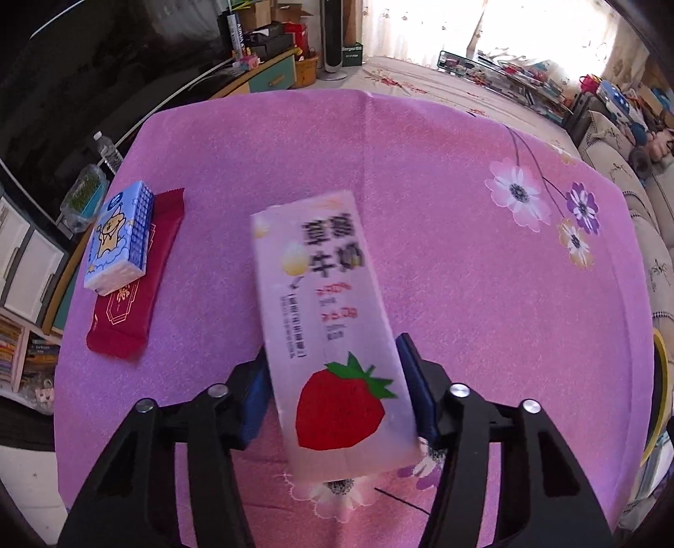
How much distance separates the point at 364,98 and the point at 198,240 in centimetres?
17.3

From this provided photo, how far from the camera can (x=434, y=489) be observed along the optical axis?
9.4 cm

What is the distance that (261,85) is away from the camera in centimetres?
117.9

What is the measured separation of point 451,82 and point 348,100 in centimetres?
194.1

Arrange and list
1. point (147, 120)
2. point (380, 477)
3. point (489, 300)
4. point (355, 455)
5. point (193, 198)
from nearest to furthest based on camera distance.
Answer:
1. point (355, 455)
2. point (380, 477)
3. point (489, 300)
4. point (193, 198)
5. point (147, 120)

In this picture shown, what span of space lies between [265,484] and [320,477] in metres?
0.051

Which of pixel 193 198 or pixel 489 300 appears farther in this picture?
pixel 193 198

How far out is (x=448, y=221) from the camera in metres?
0.157

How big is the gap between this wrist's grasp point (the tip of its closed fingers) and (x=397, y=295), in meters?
0.043

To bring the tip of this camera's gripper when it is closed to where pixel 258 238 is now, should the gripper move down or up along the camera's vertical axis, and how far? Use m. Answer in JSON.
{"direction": "up", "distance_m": 0.052}

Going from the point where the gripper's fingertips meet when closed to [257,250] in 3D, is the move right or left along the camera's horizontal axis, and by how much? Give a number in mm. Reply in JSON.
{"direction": "left", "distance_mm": 33}

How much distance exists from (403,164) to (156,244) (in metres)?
0.189

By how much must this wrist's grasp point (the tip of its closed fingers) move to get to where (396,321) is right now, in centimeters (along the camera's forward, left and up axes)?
(0.2, -3.2, 1.2)

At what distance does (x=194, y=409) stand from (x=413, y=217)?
15.5cm

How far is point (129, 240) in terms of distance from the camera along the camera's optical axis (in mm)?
124

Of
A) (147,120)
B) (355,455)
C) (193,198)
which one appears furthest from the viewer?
(147,120)

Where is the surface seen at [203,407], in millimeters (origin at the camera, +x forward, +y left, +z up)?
(66, 41, -41)

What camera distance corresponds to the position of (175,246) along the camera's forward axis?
0.153 meters

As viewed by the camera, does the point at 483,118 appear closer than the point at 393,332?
No

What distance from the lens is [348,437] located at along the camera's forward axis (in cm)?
7.8

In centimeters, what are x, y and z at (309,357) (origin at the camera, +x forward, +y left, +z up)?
(9.0, 0.9, -2.9)

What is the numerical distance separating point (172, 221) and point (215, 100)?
0.478 ft

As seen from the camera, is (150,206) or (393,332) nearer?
(393,332)

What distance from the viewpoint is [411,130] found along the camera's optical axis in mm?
179

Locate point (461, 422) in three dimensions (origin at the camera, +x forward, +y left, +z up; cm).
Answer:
(6.0, -3.7, -4.2)

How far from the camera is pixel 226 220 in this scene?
0.159m

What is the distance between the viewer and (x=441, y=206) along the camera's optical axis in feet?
0.533
